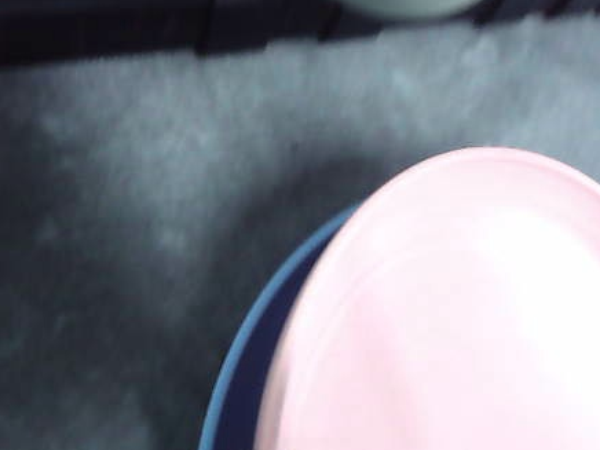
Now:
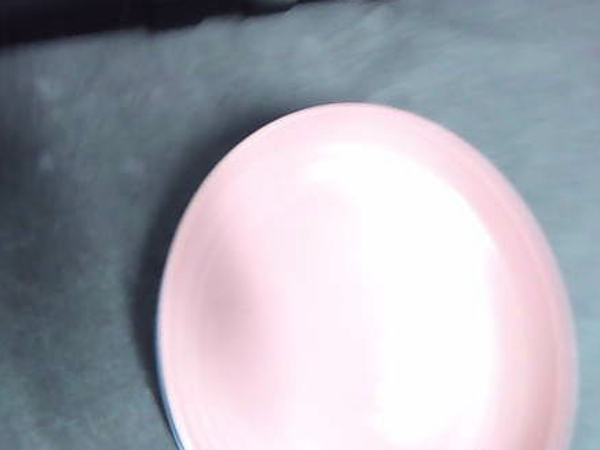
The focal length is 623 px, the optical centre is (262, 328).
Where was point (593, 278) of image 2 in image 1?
out of view
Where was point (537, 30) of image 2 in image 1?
out of view
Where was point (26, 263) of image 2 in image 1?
[8, 384]
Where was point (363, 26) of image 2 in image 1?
[467, 63]
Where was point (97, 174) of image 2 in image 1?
[118, 251]
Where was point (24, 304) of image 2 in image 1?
out of view
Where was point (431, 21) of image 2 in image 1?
[545, 60]
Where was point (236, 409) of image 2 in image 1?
out of view
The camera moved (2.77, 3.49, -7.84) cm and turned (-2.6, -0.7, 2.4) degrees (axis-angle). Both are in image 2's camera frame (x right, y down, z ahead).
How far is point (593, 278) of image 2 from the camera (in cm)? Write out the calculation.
In image 1: out of view, so can't triangulate
Depth ≈ 35.6 cm
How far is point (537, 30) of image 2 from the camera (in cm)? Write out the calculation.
In image 1: out of view, so can't triangulate
Depth ≈ 36.9 cm
